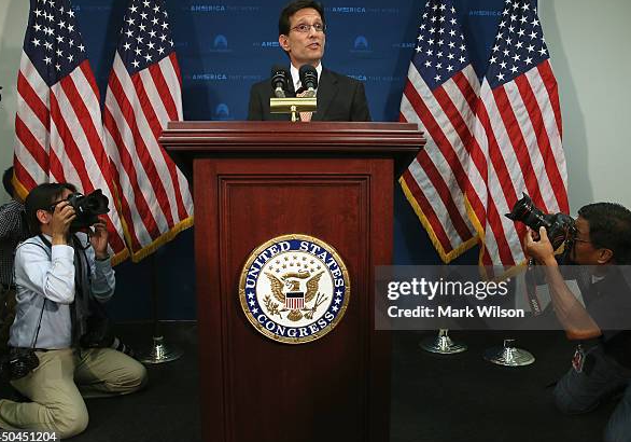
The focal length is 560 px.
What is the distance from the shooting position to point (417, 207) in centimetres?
333

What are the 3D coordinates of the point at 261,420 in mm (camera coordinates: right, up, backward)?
(-125, -461, -1300)

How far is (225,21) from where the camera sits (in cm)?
348

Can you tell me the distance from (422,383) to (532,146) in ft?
4.73

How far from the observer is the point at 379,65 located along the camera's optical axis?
3559mm

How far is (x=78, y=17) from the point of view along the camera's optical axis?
342 cm

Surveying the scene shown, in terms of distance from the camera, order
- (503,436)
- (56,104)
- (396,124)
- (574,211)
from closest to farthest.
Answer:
(396,124) < (503,436) < (56,104) < (574,211)

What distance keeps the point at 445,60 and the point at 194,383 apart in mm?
2274

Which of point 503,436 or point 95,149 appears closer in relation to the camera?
point 503,436

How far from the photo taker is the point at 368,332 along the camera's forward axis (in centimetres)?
127

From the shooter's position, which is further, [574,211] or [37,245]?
[574,211]

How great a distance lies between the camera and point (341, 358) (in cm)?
128

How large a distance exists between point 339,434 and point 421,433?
3.55 feet

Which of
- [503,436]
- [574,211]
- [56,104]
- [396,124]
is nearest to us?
[396,124]

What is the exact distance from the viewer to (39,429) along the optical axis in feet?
7.31

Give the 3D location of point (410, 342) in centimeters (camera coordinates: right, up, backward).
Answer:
(58, -73, -342)

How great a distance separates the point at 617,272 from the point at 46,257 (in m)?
2.17

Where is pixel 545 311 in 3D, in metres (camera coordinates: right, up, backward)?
(1.46, -0.57, -3.58)

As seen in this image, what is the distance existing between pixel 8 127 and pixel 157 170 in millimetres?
1071

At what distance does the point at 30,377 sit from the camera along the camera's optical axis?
233cm

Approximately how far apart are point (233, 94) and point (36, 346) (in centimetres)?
188

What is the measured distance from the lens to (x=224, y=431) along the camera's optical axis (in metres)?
1.29

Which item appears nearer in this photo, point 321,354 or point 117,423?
point 321,354
